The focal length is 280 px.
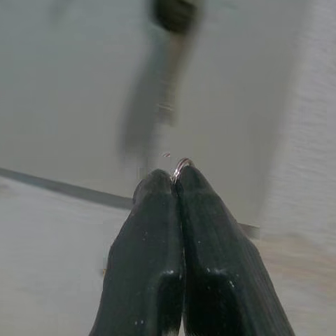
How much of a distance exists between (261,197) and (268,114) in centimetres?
4.1

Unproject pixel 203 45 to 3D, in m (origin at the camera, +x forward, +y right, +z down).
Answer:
(0.122, 0.015, -0.053)

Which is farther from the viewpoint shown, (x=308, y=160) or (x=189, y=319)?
(x=308, y=160)

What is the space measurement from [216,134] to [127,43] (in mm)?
60

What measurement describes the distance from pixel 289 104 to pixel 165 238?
0.307ft

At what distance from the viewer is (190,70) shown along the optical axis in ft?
0.417

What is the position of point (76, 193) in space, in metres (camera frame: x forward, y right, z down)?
(0.170, -0.056, 0.016)

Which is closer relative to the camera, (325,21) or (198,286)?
(198,286)

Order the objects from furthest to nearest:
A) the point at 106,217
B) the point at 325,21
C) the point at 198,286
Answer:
the point at 106,217 → the point at 325,21 → the point at 198,286

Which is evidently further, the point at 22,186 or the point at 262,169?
the point at 22,186

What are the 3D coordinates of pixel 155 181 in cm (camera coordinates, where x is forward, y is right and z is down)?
(8.4, -0.4, 0.4)

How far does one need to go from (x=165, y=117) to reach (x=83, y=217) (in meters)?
0.085

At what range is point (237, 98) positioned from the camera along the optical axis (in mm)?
128

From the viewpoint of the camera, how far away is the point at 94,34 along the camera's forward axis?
0.441ft

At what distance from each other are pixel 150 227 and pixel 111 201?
10.4cm

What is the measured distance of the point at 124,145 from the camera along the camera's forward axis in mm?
149

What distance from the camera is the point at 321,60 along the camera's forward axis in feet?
0.387

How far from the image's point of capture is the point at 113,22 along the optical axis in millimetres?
130

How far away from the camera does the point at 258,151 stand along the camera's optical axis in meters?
0.135

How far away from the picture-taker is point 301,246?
148mm

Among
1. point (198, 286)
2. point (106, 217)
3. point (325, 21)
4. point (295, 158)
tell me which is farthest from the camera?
point (106, 217)

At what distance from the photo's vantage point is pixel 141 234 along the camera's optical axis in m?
0.063

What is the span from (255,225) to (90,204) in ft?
0.309
